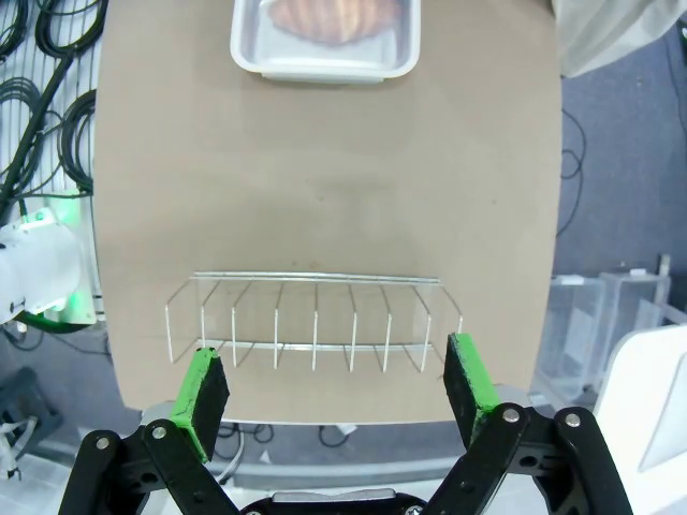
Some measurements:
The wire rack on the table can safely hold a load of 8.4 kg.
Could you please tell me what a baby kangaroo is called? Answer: A joey
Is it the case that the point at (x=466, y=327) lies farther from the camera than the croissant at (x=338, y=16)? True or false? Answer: True.
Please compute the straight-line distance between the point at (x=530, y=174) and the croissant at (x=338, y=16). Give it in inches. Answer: 11.7 inches.
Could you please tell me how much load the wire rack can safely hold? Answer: 8.4 kg
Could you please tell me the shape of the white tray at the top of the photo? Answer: It is a rectangle with rounded corners.
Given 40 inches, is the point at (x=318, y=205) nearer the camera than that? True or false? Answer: True.
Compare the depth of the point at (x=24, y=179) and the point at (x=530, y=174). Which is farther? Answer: The point at (x=24, y=179).
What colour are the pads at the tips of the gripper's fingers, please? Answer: The pads are bright green and black.
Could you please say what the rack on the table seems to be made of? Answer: Metal wire
